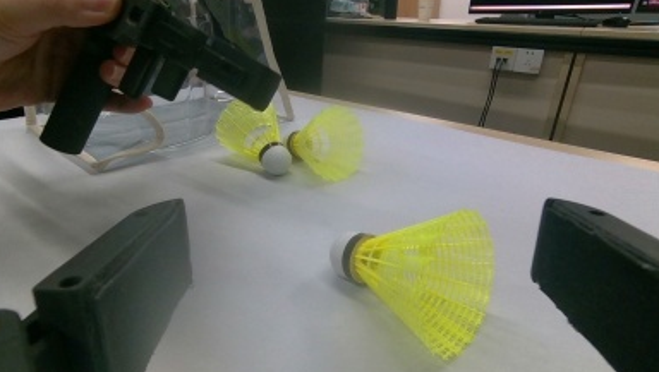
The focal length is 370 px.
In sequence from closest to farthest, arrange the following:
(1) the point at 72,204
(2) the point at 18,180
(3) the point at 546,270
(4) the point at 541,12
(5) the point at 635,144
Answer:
1. (3) the point at 546,270
2. (1) the point at 72,204
3. (2) the point at 18,180
4. (5) the point at 635,144
5. (4) the point at 541,12

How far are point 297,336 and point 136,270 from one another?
127 mm

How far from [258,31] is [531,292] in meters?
0.377

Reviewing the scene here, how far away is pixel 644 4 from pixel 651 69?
1.132 ft

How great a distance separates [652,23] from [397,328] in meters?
1.760

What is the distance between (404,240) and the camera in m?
0.173

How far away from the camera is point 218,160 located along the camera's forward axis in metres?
0.369

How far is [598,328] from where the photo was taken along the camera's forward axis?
0.069 meters

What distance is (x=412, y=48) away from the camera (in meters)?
1.659

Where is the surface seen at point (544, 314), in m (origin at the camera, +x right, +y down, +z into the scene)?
(0.110, 0.066, 0.189)

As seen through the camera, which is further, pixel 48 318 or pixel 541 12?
pixel 541 12

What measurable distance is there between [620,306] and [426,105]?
172.5 cm

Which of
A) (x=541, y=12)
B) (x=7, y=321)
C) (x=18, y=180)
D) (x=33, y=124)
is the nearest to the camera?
(x=7, y=321)

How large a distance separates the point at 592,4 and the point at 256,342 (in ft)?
5.959

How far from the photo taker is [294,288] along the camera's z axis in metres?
0.205

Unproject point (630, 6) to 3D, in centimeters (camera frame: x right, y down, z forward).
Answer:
(110.7, -66.3, 137.0)

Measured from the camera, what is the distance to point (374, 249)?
0.617 feet

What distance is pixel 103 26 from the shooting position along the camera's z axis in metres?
0.207

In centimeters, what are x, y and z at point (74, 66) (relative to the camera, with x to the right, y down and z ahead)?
(-16.4, -7.8, 23.8)

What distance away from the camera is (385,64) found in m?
1.767

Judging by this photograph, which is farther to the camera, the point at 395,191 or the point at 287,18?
the point at 287,18

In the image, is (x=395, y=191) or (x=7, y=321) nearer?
(x=7, y=321)

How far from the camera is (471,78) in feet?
5.040
